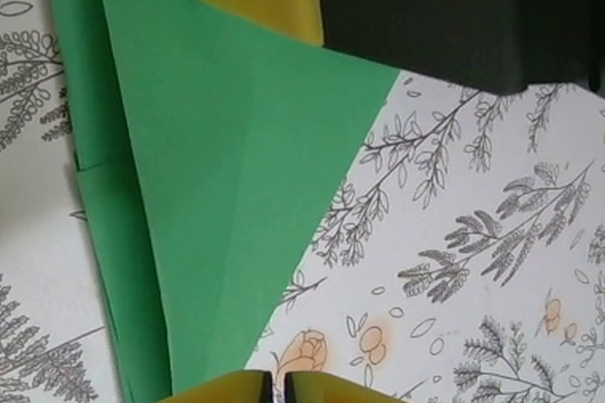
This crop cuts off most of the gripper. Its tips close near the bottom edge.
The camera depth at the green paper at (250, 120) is 149 millimetres.
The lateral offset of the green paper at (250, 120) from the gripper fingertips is 6 millimetres left.
